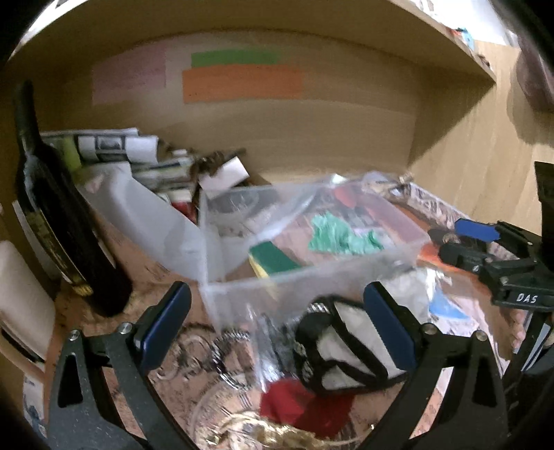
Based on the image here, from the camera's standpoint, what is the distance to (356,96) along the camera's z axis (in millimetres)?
343

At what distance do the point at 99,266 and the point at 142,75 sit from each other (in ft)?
0.95

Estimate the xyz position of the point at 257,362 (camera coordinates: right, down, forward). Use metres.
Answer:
(-0.016, 0.114, 0.147)

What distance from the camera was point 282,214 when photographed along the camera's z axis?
0.34 m

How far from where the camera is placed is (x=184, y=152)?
0.935 feet

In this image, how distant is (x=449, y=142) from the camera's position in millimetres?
322

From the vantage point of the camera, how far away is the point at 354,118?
371mm

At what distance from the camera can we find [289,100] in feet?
1.07

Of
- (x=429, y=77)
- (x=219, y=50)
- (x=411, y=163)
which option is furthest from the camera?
(x=411, y=163)

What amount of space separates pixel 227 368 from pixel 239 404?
38mm

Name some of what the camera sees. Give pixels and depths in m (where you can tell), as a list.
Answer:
- dark bottle (59, 215)
- orange paper strip (242, 85): 0.291 m
- bunched-up green cloth (339, 235): 0.277 m
- red cloth (297, 405): 0.118 m
- clear plastic bin (311, 277)

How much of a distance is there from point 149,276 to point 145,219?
6.8 centimetres

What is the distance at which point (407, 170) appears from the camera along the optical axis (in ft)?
1.55

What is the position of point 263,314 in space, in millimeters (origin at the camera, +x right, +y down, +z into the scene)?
(-12, 78, 170)

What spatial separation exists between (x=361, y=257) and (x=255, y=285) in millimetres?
96

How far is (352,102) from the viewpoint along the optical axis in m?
0.35

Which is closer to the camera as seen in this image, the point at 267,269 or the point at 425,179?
the point at 267,269

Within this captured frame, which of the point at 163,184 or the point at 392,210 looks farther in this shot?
the point at 392,210
